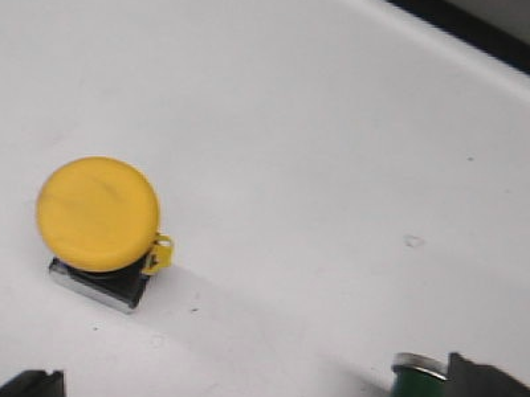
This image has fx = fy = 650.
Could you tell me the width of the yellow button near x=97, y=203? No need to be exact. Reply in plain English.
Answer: My estimate is 4 cm.
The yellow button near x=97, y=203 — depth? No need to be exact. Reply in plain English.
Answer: The camera is 20 cm from the yellow button near x=97, y=203.
